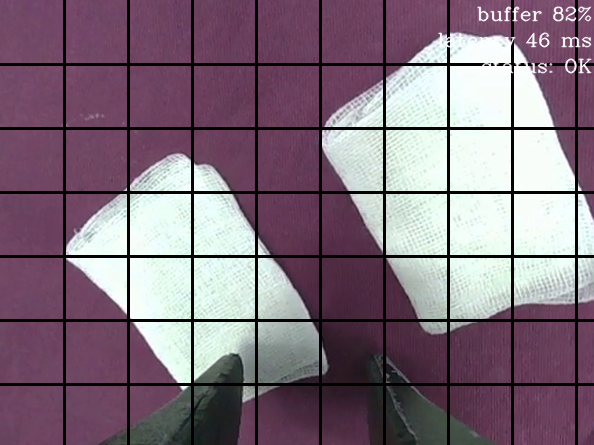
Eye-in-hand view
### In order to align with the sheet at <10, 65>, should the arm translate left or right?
left

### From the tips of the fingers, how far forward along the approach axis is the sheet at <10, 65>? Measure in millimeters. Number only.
59

